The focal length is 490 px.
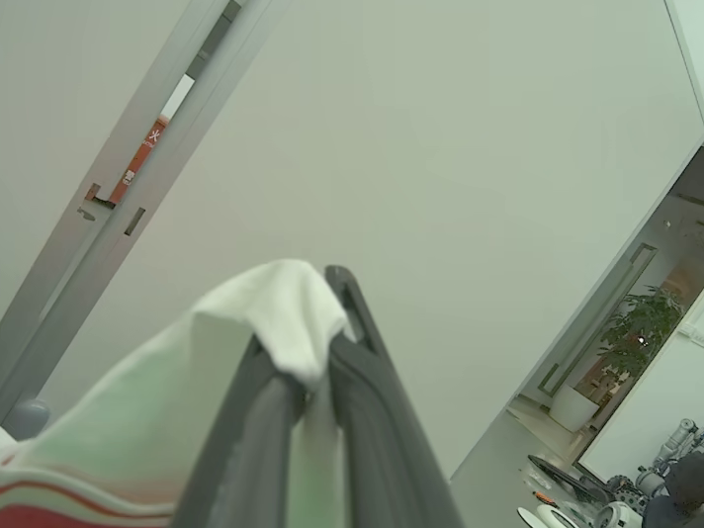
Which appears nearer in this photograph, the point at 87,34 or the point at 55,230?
the point at 87,34

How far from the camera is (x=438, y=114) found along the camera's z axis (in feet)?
2.234

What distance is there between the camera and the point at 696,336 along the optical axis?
132.54 inches

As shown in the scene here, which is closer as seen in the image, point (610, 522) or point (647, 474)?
point (610, 522)

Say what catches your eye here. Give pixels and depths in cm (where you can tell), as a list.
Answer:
- garment (82, 510)
- grey door rail (77, 231): 47.8 cm

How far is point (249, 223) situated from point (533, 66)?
1.613 feet

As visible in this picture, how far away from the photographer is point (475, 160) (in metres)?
0.759

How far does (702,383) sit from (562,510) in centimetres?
162.6

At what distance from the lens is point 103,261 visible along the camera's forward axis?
0.509 meters

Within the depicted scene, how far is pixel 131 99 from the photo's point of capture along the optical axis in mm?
456

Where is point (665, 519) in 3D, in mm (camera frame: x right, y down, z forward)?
(1048, 857, 1700)

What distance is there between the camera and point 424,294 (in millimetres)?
829

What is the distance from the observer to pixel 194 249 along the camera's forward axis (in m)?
0.562

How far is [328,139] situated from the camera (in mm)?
601

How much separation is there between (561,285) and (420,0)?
2.265 ft

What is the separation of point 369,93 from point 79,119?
0.337 meters

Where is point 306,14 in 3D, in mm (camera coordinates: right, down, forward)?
(-50, -273, 519)

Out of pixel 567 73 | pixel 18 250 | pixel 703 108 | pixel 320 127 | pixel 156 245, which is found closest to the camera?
pixel 18 250
